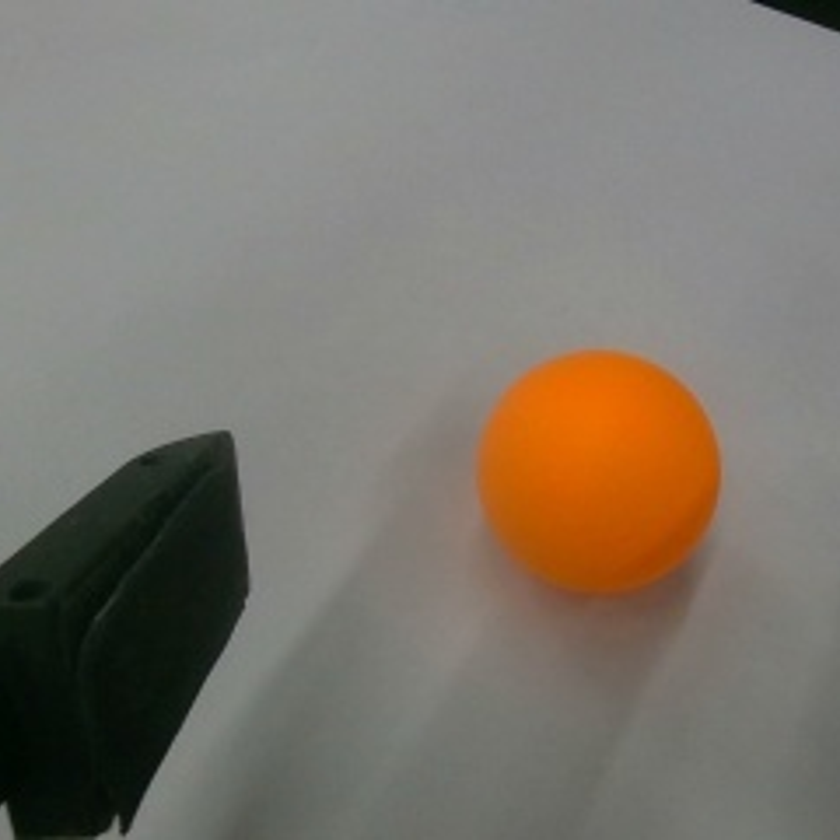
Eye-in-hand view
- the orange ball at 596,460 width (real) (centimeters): 3.7
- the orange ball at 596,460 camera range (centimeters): 11.2
